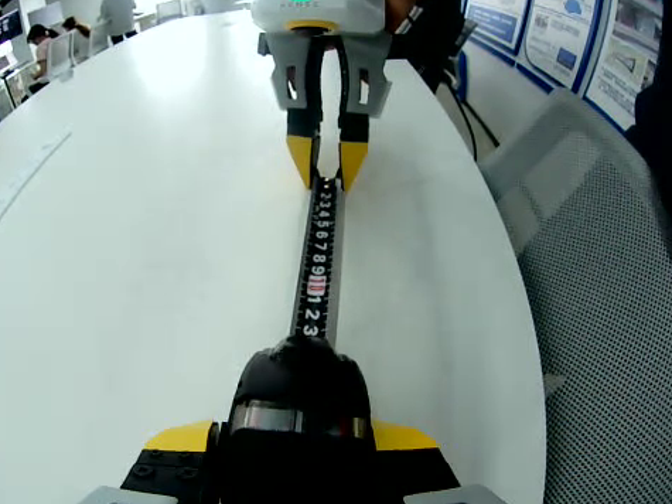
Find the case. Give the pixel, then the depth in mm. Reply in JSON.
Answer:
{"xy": [296, 446], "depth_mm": 65}

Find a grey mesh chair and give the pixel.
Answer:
(606, 247)

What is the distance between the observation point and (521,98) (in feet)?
5.328

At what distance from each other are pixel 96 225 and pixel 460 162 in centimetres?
39.1

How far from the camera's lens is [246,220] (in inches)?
8.89

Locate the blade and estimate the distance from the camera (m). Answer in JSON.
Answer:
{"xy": [319, 259], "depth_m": 0.196}

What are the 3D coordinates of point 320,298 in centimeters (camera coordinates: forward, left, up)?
(17.9, 0.9, -2.8)

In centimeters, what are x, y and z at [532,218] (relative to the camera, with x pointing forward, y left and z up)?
(28.0, -21.9, 4.1)

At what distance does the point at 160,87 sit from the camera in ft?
1.337

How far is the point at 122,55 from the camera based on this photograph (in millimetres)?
643

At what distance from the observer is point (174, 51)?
0.589m

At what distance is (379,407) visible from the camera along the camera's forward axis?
15.3 centimetres

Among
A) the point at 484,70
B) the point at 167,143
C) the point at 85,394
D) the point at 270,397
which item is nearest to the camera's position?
the point at 270,397

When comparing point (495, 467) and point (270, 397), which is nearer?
point (270, 397)

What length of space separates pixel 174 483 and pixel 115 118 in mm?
490

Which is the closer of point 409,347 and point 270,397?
point 270,397

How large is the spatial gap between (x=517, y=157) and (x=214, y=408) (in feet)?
1.239

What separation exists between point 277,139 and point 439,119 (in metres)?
0.251

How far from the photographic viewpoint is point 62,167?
0.257 metres

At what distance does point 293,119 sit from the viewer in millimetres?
215
